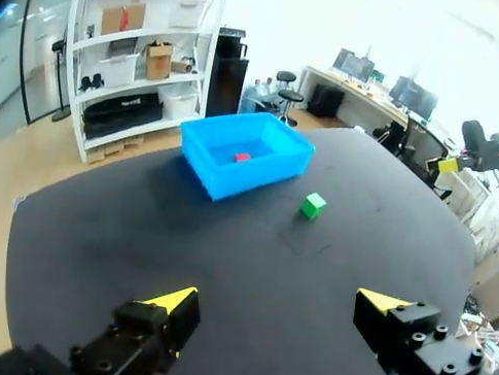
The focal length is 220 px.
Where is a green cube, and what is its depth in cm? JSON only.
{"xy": [312, 204], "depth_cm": 37.4}
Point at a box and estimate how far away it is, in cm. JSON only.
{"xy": [206, 171], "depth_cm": 33.2}
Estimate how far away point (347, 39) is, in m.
2.246
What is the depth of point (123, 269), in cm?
23.0
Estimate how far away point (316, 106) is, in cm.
273.1
